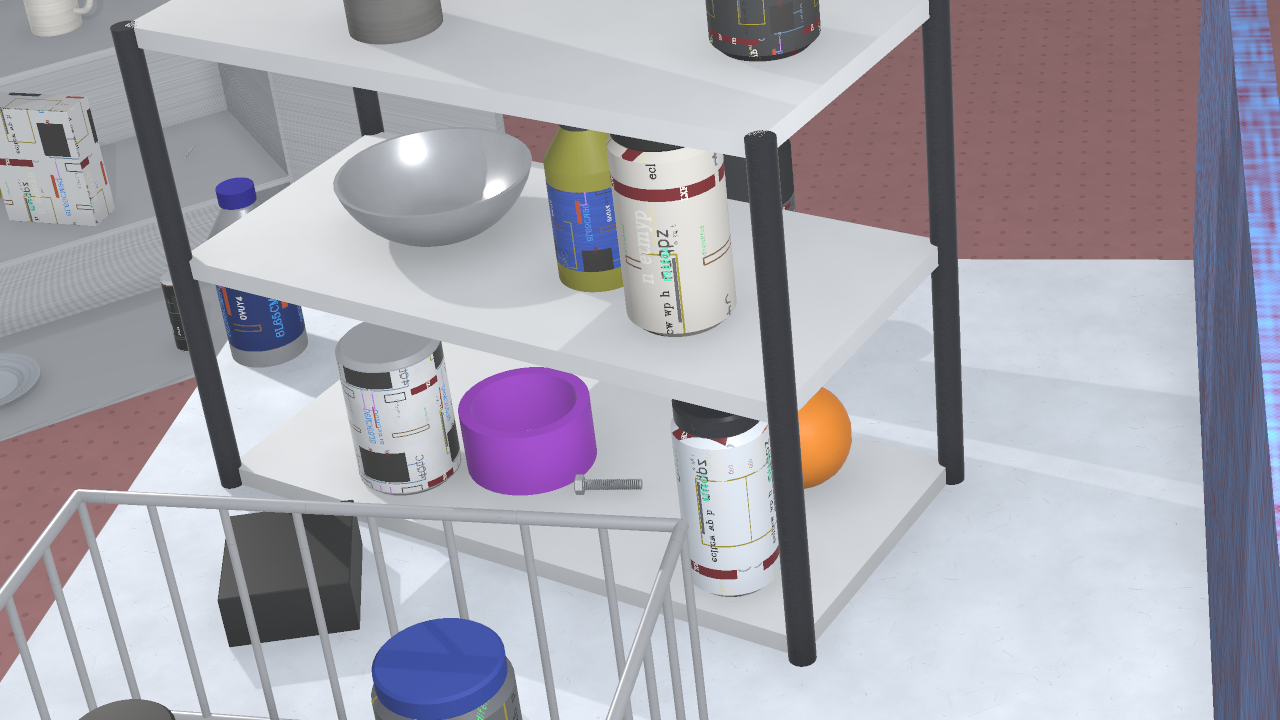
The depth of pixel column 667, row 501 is 1.51 metres.
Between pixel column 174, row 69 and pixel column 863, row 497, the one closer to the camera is pixel column 863, row 497.
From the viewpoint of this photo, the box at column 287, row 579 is 1.44 metres away.
